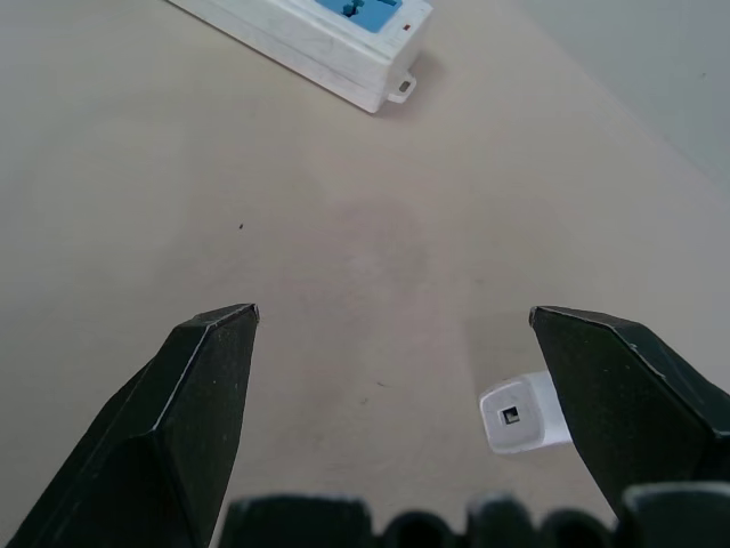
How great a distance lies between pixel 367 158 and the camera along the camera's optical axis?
0.720 ft

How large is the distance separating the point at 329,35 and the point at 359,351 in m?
0.146

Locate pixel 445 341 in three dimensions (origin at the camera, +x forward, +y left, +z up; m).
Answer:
(0.185, -0.035, -0.028)

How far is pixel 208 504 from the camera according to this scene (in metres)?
0.069

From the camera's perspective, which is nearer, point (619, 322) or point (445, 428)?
point (619, 322)

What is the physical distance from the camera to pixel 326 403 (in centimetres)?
15.6

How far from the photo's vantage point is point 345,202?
20.5 cm

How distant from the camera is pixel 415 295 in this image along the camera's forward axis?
7.58 inches

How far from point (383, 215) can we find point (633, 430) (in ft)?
0.495

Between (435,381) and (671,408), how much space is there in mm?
117

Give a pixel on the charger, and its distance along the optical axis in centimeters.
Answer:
(524, 418), 15.4 centimeters

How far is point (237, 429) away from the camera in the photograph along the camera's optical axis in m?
0.088

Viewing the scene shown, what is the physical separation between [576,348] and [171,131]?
185mm

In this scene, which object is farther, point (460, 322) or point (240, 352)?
point (460, 322)

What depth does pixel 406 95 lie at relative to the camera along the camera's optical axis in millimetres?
240

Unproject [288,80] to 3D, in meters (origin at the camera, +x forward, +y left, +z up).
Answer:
(0.229, 0.036, 0.099)

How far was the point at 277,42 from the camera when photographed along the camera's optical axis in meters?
0.223
